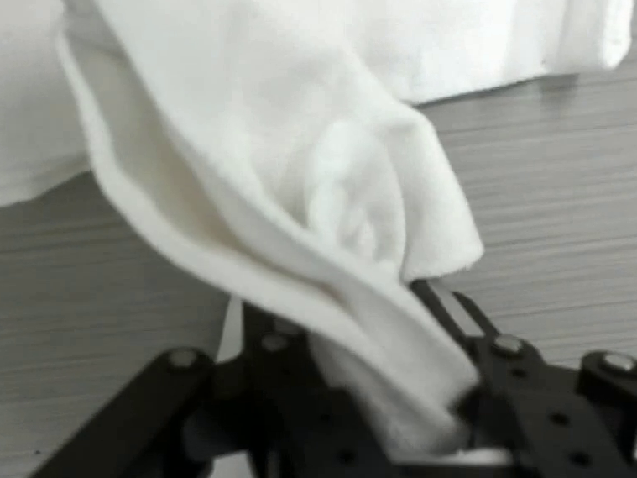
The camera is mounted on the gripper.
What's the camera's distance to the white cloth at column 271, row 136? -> 13.1cm
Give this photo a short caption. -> Gripper holding a white cloth
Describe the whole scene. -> A black gripper at the bottom of the view is holding a bunched part of a white cloth. The rest of the cloth spreads across the top of the picture, with folds running down towards the gripper. Underneath is a grey surface with fine streaks.
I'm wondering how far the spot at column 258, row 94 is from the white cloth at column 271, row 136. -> 0.9cm
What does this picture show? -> It shows a black gripper grasping a folded white cloth above a grey, streaked surface.
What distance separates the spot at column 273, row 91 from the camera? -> 13.2cm
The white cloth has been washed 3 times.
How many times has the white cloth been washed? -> 3 times
